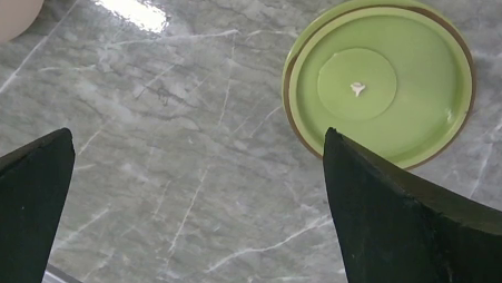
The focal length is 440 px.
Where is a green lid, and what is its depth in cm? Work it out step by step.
Position in the image: (382, 75)
Opposite edges: (285, 65), (473, 92)
Apparent size = √((473 − 285)² + (92 − 65)²) = 190 px
Physical size ≈ 11.0 cm
Depth = focal length × physical size ÷ apparent size = 440 × 11.0 ÷ 190 = 25.5 cm
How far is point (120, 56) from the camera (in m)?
0.307
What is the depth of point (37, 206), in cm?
12.0
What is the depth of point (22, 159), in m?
0.113
